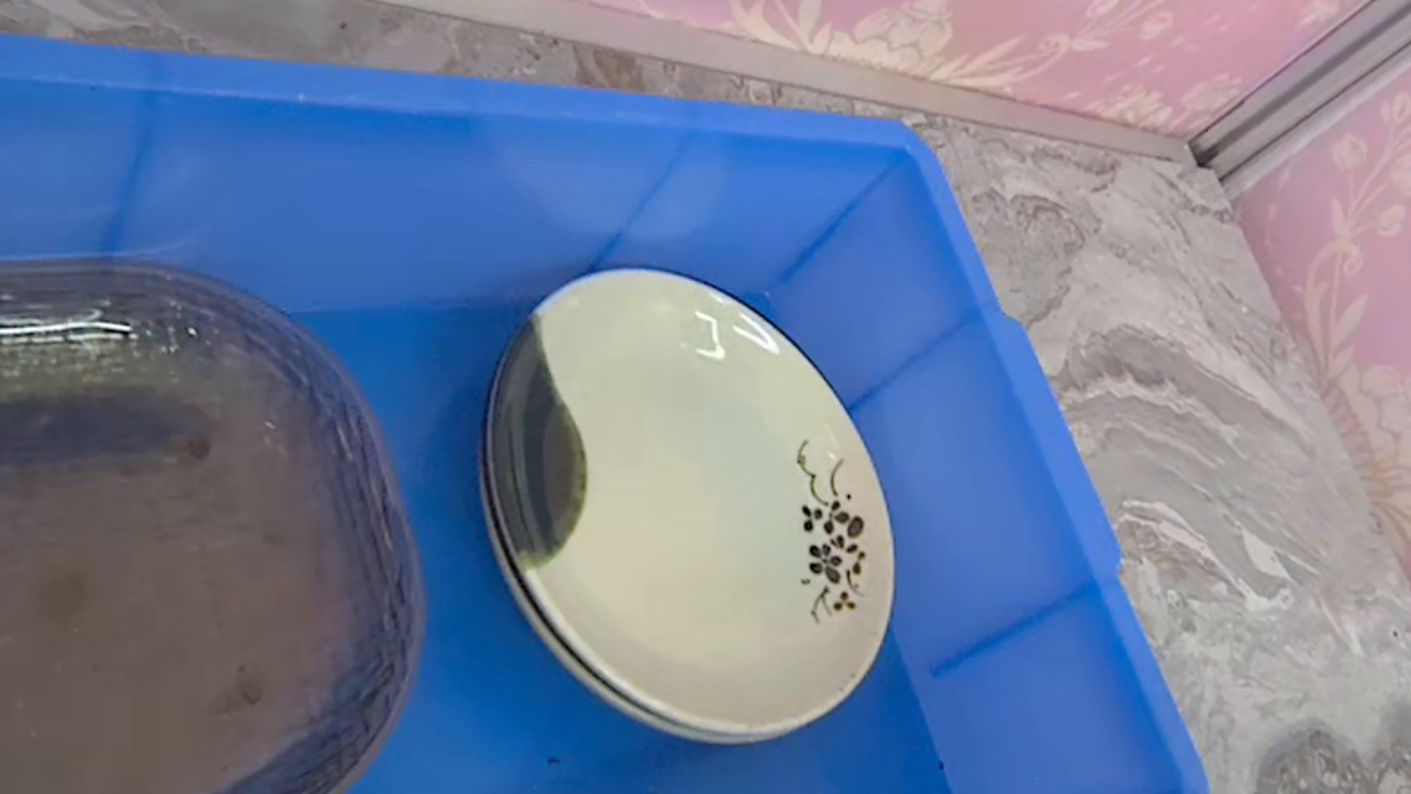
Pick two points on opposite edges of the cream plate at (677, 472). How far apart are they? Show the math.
Actual size ~ 14.9 cm
Edge pixels: (558, 292), (809, 723)
Apparent size = sqrt((809 - 558)**2 + (723 - 292)**2) = 499 px
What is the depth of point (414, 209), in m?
0.346
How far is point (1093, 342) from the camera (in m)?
0.633
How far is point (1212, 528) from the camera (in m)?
0.619
